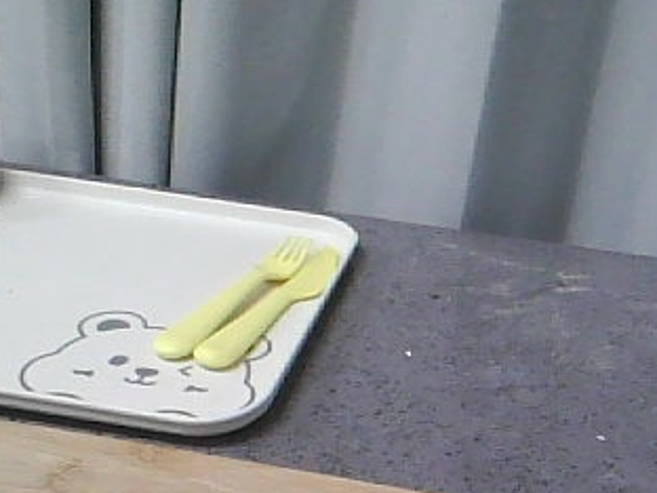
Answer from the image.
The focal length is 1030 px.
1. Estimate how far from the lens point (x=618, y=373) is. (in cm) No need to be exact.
56 cm
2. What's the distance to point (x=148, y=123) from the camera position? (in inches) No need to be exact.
31 in
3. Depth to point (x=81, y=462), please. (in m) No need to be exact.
0.43 m
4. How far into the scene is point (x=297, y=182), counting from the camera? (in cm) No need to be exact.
81 cm
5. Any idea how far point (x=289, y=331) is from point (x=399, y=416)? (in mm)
92 mm
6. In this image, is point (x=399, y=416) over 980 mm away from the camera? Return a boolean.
False
